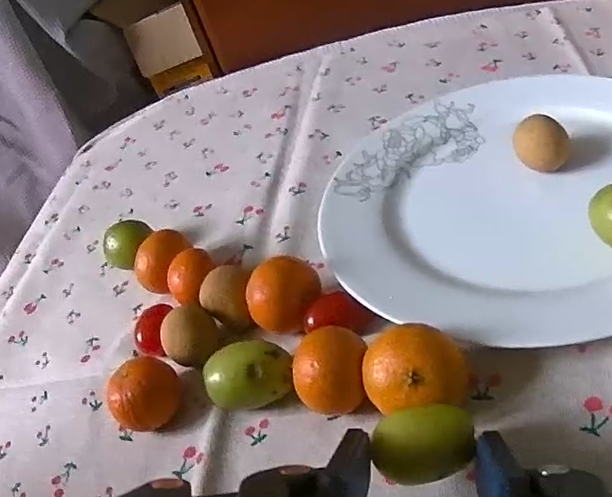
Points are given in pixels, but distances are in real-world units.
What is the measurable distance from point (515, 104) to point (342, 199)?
0.383ft

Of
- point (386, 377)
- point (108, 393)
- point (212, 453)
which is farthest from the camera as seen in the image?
point (108, 393)

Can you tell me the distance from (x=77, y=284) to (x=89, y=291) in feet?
0.062

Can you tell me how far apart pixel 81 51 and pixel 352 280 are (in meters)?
0.533

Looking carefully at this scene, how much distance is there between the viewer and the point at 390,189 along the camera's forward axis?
0.285 meters

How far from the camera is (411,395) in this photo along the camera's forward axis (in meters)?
0.172

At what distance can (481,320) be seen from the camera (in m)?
0.195

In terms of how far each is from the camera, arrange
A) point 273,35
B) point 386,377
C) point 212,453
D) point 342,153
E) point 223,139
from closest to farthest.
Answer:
point 386,377
point 212,453
point 342,153
point 223,139
point 273,35

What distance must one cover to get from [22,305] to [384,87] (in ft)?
0.925

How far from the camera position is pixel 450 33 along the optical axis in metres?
0.424

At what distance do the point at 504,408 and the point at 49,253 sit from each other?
329 millimetres

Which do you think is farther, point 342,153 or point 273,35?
point 273,35

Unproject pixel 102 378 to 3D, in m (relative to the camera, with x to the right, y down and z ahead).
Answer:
(-0.101, 0.060, 0.268)

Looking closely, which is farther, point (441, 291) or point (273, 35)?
point (273, 35)

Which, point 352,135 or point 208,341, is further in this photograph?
point 352,135

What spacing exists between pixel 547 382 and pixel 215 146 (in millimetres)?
303

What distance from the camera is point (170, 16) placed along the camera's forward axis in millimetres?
614

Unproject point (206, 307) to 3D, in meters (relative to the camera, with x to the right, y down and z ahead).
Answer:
(-0.044, 0.025, 0.252)

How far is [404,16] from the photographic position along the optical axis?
45.4 centimetres

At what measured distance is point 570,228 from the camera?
0.738 feet

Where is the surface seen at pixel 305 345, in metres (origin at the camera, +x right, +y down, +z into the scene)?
(-0.001, 0.033, 0.199)

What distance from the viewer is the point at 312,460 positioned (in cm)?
19.2

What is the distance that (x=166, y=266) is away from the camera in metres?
0.284
